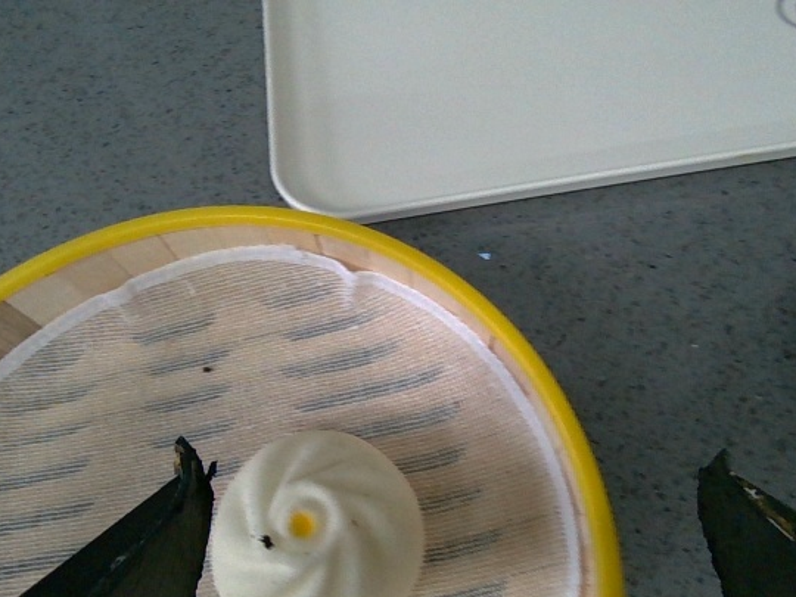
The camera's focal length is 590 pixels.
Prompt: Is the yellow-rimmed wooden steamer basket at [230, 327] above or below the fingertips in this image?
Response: Above

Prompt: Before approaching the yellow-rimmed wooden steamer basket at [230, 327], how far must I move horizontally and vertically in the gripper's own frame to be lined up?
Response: Left 66 mm / down 23 mm

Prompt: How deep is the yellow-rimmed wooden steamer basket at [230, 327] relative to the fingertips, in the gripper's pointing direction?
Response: Approximately 106 mm

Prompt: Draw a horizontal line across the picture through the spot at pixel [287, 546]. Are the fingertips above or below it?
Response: Above

